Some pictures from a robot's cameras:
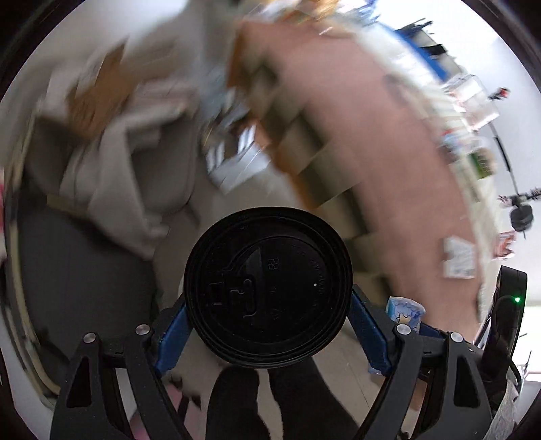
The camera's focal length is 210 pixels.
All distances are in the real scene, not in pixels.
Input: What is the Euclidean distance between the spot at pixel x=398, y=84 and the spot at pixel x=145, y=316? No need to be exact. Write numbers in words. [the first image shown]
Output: One hundred five centimetres.
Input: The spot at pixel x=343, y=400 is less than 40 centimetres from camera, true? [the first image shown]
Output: No.
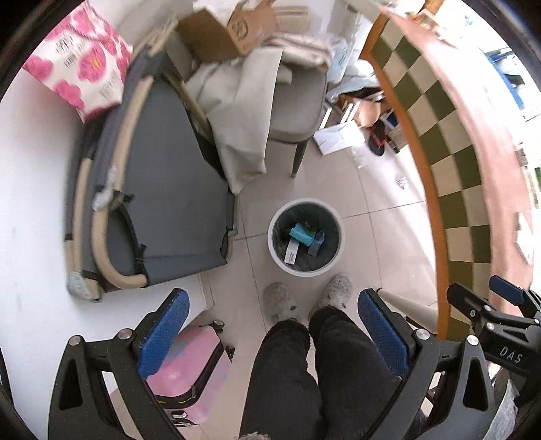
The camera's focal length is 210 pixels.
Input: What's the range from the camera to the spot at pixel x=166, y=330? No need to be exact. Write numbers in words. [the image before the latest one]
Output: Eight centimetres.
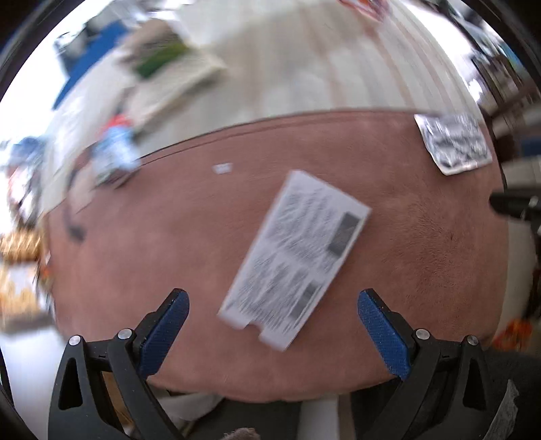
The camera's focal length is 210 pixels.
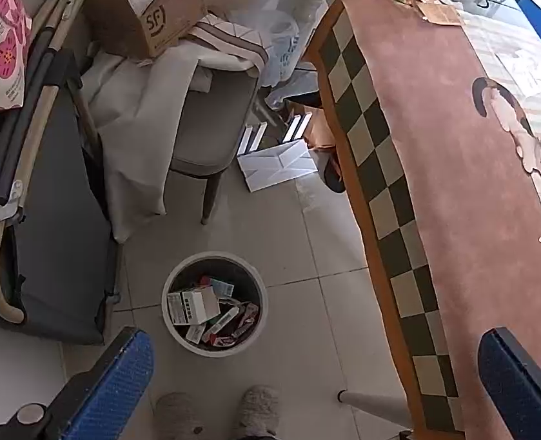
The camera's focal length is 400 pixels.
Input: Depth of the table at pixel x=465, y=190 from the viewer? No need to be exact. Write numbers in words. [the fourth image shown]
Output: Fifty-nine centimetres.
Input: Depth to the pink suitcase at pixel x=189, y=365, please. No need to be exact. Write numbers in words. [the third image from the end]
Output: Fifty centimetres.
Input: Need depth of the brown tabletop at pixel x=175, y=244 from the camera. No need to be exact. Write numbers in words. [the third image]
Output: Twenty centimetres.
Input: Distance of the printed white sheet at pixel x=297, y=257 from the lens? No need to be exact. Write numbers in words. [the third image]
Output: Seventeen centimetres.
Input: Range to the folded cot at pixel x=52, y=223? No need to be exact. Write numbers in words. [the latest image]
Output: Sixty-one centimetres.
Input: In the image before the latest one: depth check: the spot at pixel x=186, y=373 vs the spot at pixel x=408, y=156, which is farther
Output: The spot at pixel x=186, y=373.
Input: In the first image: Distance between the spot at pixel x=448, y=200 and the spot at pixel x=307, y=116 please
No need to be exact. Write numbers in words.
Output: Thirty-three centimetres.
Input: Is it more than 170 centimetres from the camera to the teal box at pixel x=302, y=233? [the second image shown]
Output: No.
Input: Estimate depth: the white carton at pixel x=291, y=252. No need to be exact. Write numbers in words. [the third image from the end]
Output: Sixty-seven centimetres.
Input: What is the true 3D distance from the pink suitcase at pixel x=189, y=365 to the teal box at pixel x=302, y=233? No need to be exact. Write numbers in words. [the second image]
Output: Fifty-eight centimetres.
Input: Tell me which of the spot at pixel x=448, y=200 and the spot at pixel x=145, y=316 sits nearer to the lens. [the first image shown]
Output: The spot at pixel x=448, y=200.
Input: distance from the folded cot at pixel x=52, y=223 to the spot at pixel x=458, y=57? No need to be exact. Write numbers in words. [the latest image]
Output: Eighty-five centimetres.
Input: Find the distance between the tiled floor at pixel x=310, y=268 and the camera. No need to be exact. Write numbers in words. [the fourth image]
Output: One hundred twenty-five centimetres.
